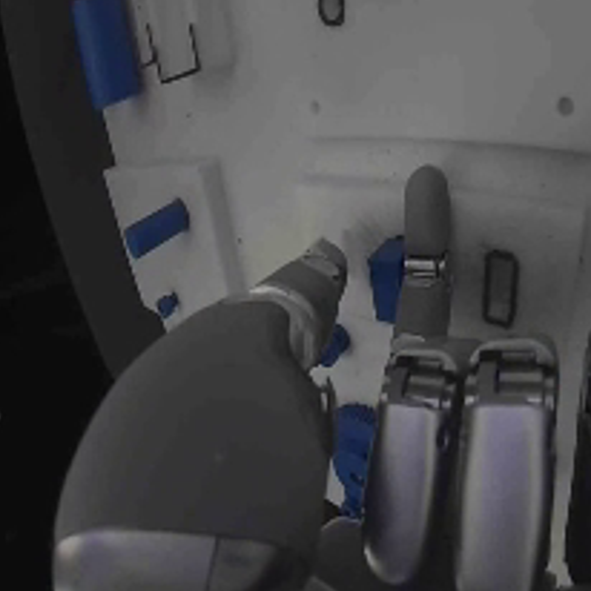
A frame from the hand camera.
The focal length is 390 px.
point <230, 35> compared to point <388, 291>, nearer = point <388, 291>
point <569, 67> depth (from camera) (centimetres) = 8
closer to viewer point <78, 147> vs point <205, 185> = point <205, 185>
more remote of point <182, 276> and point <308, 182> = point <182, 276>
